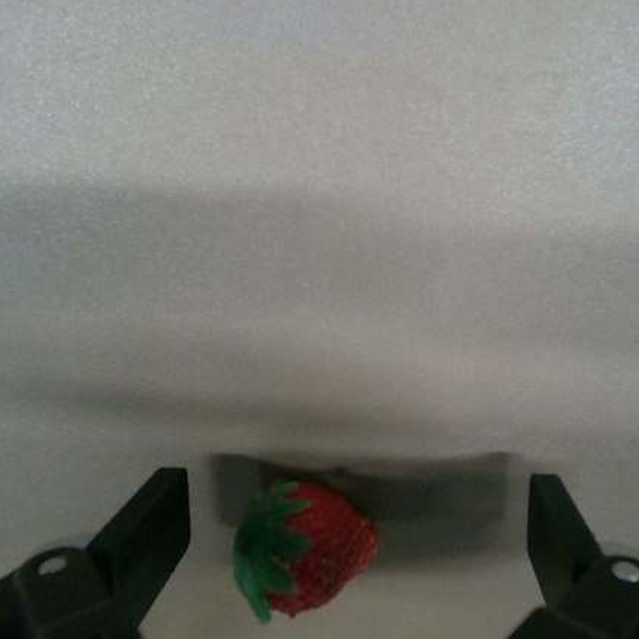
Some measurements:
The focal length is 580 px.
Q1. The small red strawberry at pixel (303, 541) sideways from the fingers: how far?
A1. Left 0.012 metres.

